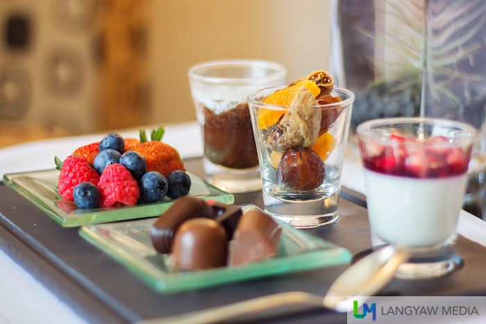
Q: closest to cam between the yogurt dessert glass at (416,186) and the dried orange slice at (282,100)?
A: The yogurt dessert glass is nearer.
Q: Tell me how far into the scene the strawberry at (158,153) sits, measured from the camera. A rough figure will do.
A: The camera is 0.49 m from the strawberry at (158,153).
Q: Measure the straight-line distance from the dried orange slice at (282,100) to the milk chocolate candy at (176,220). A rough figure will do.
A: Looks like 0.09 m.
Q: Camera distance of the milk chocolate candy at (176,220)? A rough figure will do.
A: Close to 0.40 m.
Q: What's the distance to the shot glass with dried fruit at (302,147) from the camera position? A rough figure will do.
A: About 0.44 m.
Q: Which is closer to the camera if you compare the point at (483,19) and the point at (217,260)?
A: The point at (217,260) is closest.
